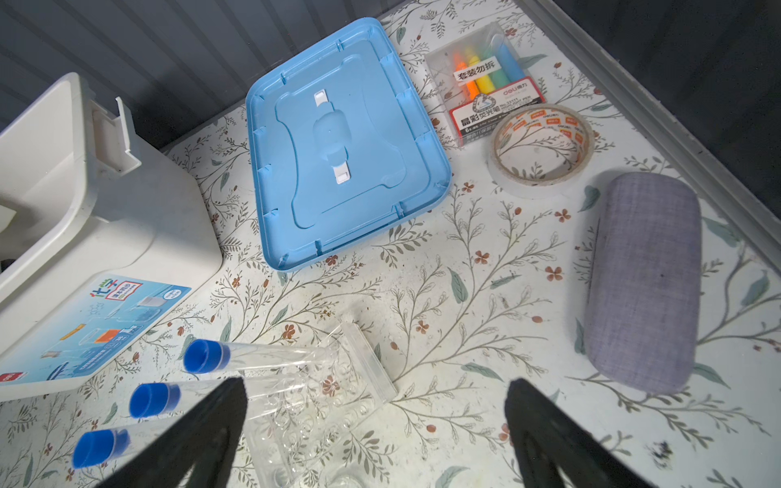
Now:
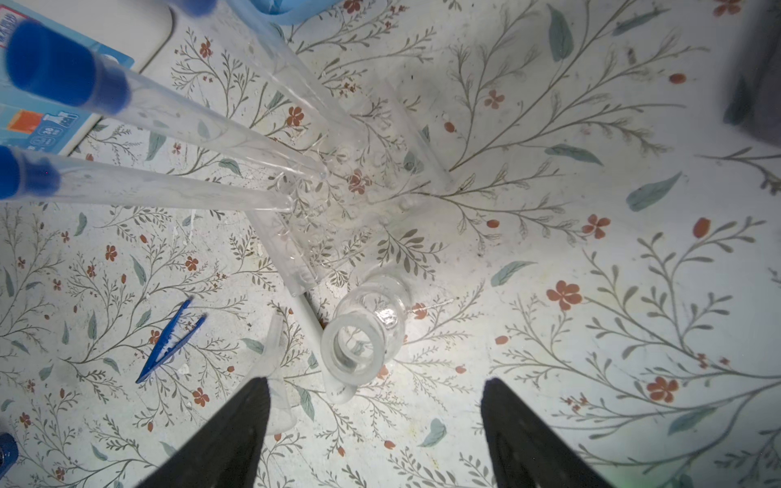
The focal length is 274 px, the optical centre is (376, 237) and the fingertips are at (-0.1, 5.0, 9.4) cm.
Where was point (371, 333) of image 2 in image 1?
out of view
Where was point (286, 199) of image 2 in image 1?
[275, 400]
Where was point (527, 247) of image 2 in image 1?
[460, 452]
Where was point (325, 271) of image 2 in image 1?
[299, 470]
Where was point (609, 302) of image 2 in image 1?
out of view
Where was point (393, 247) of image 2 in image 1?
[355, 447]
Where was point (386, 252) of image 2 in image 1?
[350, 452]
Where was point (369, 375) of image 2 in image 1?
out of view
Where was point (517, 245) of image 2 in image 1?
[451, 450]
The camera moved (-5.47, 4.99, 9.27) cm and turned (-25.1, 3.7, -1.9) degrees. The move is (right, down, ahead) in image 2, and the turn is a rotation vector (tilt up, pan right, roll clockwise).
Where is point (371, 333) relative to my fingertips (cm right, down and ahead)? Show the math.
In image 1: out of view, so can't triangulate
Estimated depth ≈ 13.7 cm
Right of the camera ≈ -0.2 cm
Down from the camera ≈ 4.5 cm
Offset = (right, down, depth) - fingertips = (-0.2, 4.5, 13.7) - (-0.1, 5.0, 9.4) = (-0.1, -0.5, 4.3) cm
Would the fingertips close on that exact spot? no
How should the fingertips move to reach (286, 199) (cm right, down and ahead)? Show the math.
In image 1: (275, 400)
Lens distortion: small, but non-square pixels can throw off triangulation
Estimated depth ≈ 22.1 cm
Right of the camera ≈ -7.2 cm
Down from the camera ≈ -2.8 cm
Offset = (right, down, depth) - fingertips = (-7.2, -2.8, 22.1) - (-0.1, 5.0, 9.4) = (-7.1, -7.8, 12.7) cm
Would the fingertips close on that exact spot? no
